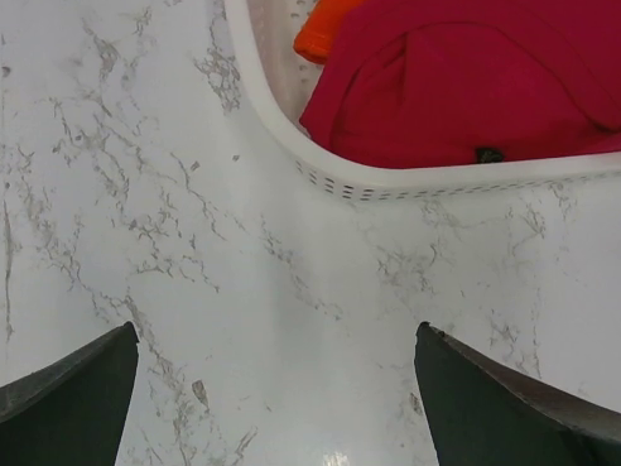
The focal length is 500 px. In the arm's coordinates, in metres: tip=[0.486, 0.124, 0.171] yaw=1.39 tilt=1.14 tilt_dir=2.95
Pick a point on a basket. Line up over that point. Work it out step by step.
Basket: pixel (384, 183)
Spot straight below the gripper: (270, 373)
Gap right in the image ≈ 0.052 m
Gap up in the image ≈ 0.080 m
Image right, in the arm's axes = (cos(yaw), sin(yaw)) = (cos(1.39), sin(1.39)) = (0.180, 0.984)
Image up, in the arm's axes = (-sin(yaw), cos(yaw)) = (-0.984, 0.180)
Move = gap right × image right + gap up × image up = 0.052 × (0.180, 0.984) + 0.080 × (-0.984, 0.180) = (-0.069, 0.066) m
Target = tip + move = (0.486, 0.124) + (-0.069, 0.066) = (0.417, 0.190) m
Length of the move = √((-0.069)² + 0.066²) = 0.095 m
Already lined up (within 0.02 m)? 0.095 ≥ 0.02, so no
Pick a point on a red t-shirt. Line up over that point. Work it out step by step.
Red t-shirt: pixel (485, 67)
Spot straight below the gripper: (270, 373)
Gap right in the image ≈ 0.116 m
Gap up in the image ≈ 0.159 m
Image right, in the arm's axes = (cos(yaw), sin(yaw)) = (cos(1.39), sin(1.39)) = (0.180, 0.984)
Image up, in the arm's axes = (-sin(yaw), cos(yaw)) = (-0.984, 0.180)
Move = gap right × image right + gap up × image up = 0.116 × (0.180, 0.984) + 0.159 × (-0.984, 0.180) = (-0.136, 0.143) m
Target = tip + move = (0.486, 0.124) + (-0.136, 0.143) = (0.350, 0.267) m
Length of the move = √((-0.136)² + 0.143²) = 0.197 m
Already lined up (within 0.02 m)? 0.197 ≥ 0.02, so no
